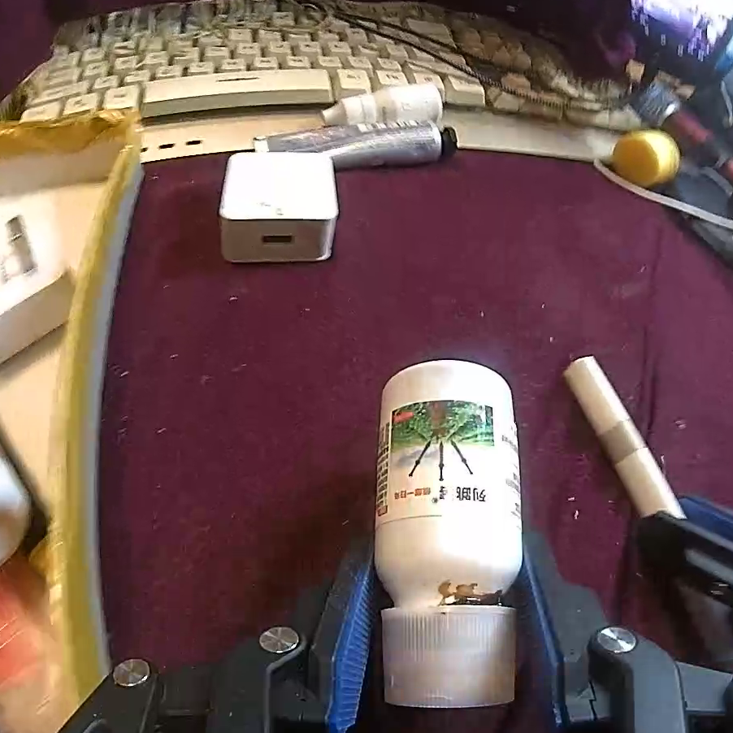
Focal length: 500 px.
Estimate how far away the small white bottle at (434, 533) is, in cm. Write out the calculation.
Physical span ~ 3.2 cm
Edges: (375, 533), (521, 533)
Apparent span = 521 - 375 = 146 px
Depth = focal length * physical span / apparent span = 500 * 3.2 / 146 = 11.0 cm
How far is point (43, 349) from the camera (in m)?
0.14
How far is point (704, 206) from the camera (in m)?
0.30
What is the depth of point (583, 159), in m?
0.30
